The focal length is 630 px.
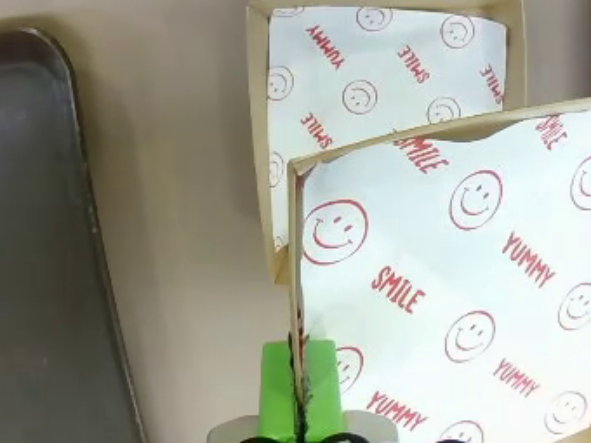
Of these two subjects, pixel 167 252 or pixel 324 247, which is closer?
pixel 324 247

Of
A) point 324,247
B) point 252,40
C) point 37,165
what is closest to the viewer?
point 324,247

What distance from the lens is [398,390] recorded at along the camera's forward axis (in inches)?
6.61

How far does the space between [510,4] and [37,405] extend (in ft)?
1.232

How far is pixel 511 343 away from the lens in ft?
0.564

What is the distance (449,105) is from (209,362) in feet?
0.670

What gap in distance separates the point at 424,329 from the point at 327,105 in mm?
182

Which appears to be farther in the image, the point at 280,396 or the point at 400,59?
the point at 400,59

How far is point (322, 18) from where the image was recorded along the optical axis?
304 millimetres

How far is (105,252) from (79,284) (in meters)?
0.026

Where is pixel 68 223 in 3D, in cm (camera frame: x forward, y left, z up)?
(34.0, 12.8, -0.2)

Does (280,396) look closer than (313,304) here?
Yes

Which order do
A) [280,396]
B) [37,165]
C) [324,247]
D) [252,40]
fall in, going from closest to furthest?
[280,396]
[324,247]
[252,40]
[37,165]

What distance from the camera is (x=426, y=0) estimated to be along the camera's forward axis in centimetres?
29.9

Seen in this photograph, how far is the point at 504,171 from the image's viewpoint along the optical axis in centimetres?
15.3

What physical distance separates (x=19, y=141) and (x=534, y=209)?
0.275 meters

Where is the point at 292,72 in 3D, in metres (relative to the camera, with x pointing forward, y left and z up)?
(0.313, 0.001, 0.076)

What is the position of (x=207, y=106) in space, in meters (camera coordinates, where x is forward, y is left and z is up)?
(0.320, 0.046, 0.059)

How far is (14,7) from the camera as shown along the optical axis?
0.990ft

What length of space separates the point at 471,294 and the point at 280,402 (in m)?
0.065

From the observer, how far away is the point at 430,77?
1.026ft

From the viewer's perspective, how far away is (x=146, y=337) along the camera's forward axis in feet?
1.206

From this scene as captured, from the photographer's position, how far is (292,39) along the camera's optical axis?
0.308 m
